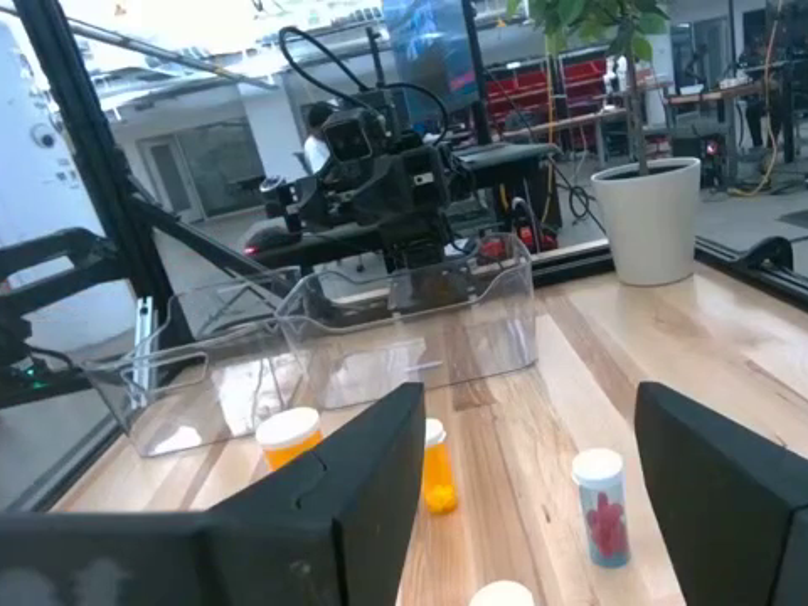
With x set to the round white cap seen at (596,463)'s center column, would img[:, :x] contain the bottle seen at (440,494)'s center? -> Yes.
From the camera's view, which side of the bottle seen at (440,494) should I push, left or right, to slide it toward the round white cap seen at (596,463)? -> Left.
